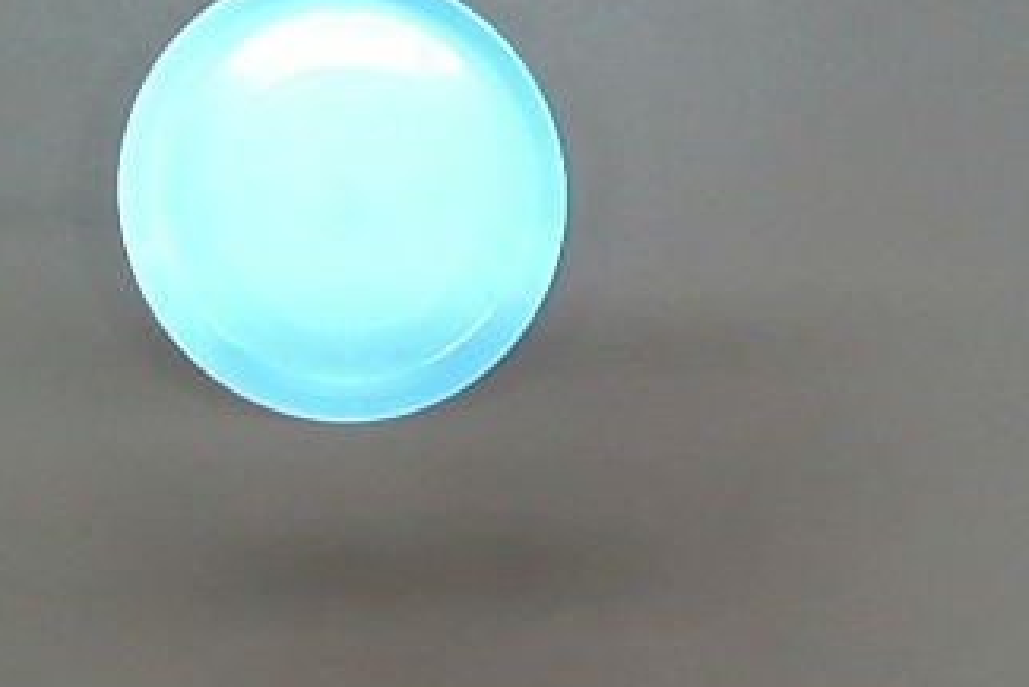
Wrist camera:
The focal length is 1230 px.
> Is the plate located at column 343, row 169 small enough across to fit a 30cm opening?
Yes
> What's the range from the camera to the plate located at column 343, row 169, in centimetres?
51.8cm
